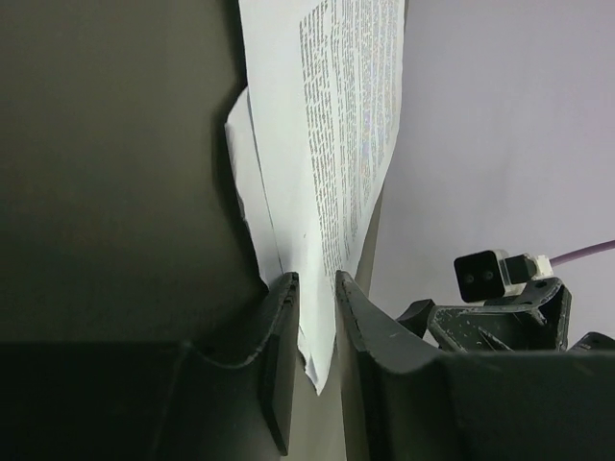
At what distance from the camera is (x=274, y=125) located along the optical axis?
0.361ft

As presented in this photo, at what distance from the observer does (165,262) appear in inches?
2.88

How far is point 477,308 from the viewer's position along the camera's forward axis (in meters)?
0.204

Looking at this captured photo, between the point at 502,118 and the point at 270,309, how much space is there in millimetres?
394

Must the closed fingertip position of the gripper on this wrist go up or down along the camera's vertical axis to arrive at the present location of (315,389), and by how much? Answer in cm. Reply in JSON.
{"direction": "down", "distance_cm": 6.9}

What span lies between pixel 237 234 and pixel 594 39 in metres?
0.443

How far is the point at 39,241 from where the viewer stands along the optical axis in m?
0.048

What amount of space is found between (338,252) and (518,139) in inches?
11.50

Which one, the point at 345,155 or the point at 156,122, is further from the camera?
the point at 345,155

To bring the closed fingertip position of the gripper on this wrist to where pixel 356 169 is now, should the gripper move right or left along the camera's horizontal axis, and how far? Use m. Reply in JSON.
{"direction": "right", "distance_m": 0.026}

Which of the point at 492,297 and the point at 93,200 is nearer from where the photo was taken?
the point at 93,200

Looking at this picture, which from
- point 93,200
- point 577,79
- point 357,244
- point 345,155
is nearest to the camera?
point 93,200

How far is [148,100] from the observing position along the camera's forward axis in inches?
2.42

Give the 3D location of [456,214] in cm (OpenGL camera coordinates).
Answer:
(16.6, 1.9, -43.1)

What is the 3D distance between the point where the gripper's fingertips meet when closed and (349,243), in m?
0.100

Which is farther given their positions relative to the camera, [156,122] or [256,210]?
[256,210]

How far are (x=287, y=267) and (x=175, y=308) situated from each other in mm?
64

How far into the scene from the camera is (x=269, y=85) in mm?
103

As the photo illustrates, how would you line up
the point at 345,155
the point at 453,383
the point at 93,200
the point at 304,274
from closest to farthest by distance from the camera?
the point at 453,383
the point at 93,200
the point at 304,274
the point at 345,155

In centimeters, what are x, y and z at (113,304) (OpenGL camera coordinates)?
(-3.3, -1.2, -6.3)

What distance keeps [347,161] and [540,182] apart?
0.299 metres

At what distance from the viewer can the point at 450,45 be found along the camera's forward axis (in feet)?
1.323

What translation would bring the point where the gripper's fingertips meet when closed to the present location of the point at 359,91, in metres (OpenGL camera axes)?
(0.026, 0.099, -0.064)

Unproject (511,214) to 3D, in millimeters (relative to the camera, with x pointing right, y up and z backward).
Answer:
(222, 18, -415)

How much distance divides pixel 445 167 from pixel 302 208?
1.066 ft

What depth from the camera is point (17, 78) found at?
1.67 inches

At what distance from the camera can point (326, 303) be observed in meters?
0.206
